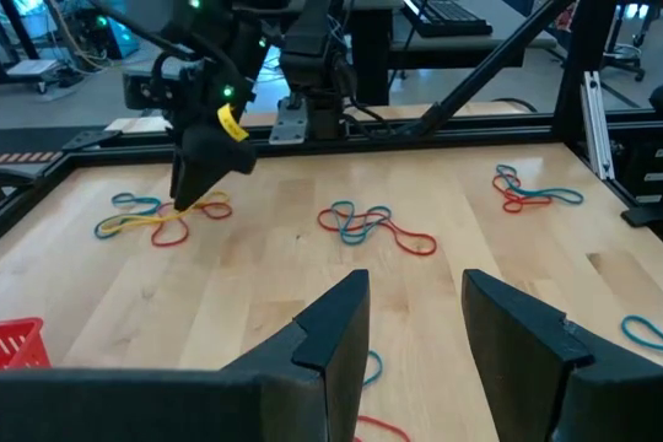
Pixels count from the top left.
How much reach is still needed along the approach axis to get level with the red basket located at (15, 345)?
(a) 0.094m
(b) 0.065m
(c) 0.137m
c
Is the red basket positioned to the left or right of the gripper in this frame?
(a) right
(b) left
b
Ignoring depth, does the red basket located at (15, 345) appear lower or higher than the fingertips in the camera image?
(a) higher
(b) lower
b
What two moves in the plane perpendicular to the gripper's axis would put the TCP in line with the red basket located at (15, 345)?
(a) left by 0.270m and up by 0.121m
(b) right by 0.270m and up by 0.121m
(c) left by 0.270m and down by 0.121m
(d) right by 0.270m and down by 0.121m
c
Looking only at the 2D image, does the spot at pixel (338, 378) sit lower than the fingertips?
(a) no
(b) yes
b
